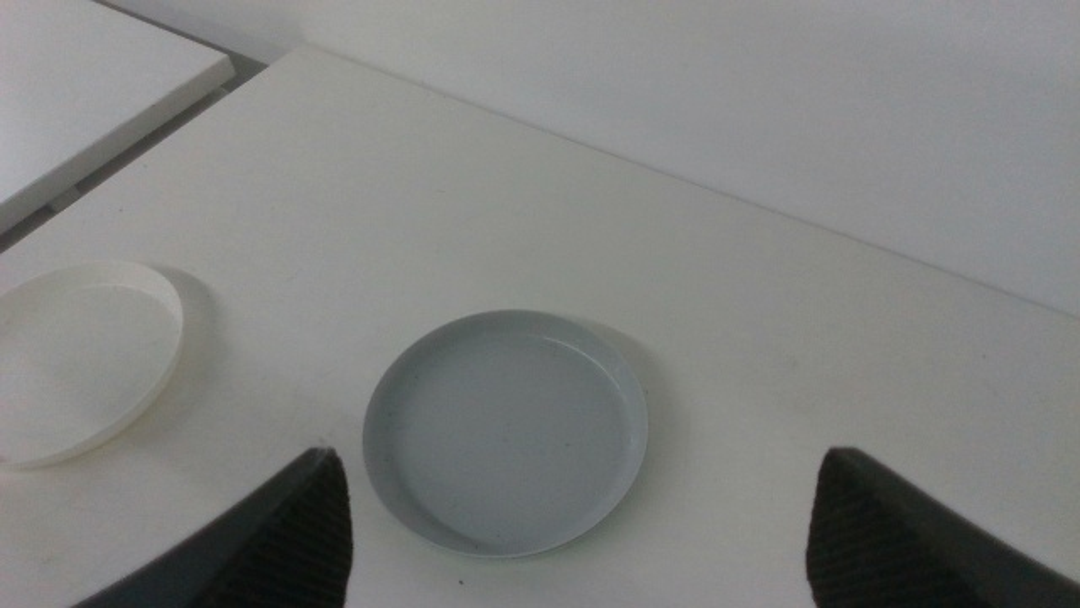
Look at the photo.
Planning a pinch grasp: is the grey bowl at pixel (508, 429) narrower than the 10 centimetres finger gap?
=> no
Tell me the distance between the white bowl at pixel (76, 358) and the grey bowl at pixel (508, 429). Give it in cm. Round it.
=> 34 centimetres
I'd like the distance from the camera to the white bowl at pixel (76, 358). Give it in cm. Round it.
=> 58 centimetres
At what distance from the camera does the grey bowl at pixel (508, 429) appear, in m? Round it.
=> 0.52 metres
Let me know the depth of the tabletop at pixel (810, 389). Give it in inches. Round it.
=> 21 inches
